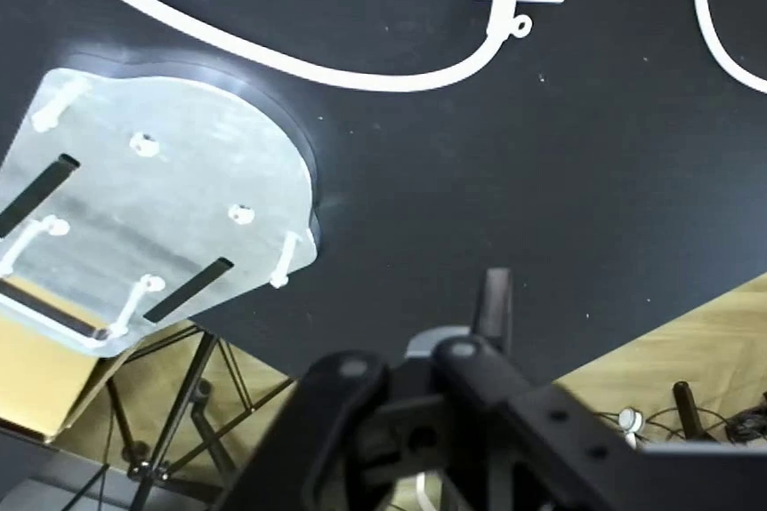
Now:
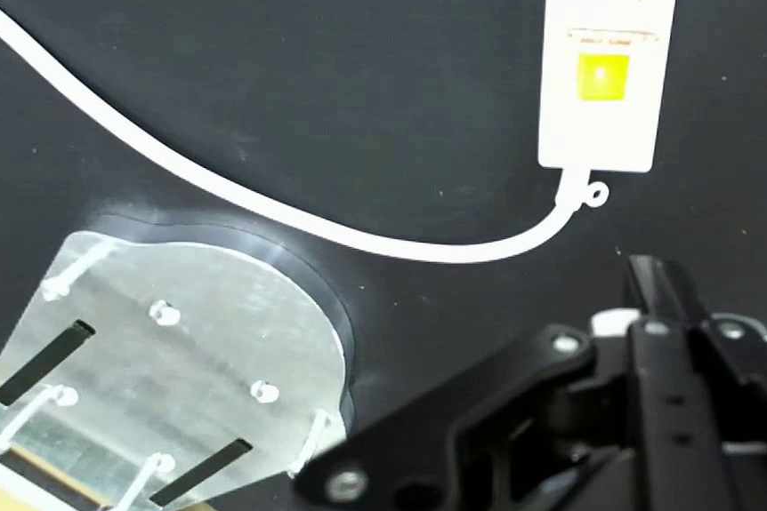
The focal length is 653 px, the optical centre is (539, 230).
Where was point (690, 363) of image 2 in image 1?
on the gripper
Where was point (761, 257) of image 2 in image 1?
[659, 81]
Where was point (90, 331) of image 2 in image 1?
[75, 163]
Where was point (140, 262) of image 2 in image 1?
[116, 97]
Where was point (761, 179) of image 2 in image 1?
[658, 11]
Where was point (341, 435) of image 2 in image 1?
[311, 250]
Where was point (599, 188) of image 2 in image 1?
[523, 20]
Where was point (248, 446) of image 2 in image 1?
[230, 264]
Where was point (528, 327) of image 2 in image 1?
[467, 151]
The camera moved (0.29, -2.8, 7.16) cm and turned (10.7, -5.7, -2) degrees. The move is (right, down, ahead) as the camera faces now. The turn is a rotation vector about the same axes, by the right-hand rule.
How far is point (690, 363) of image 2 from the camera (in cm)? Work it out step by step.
In image 1: it moves with the camera, so can't triangulate
Estimated depth: about 11.5 cm
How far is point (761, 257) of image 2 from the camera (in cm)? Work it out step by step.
In image 1: (659, 81)
Lens distortion: small
Corrected for the turn = (659, 81) rotated by (-10.7, 5.7, 2) degrees = (727, 209)
Disparity in y = 209 - 257 = -48 px
Pixels from centre = 209 - 230 = -21 px
Depth = (focal length * move down - pixels from centre * move ahead) / disparity = (653 * (-2.8) - (-21) * 7.16) / (-48) = (-1828.4 - (-150.36)) / (-48) = -1678.04 / (-48) = 35.0 cm
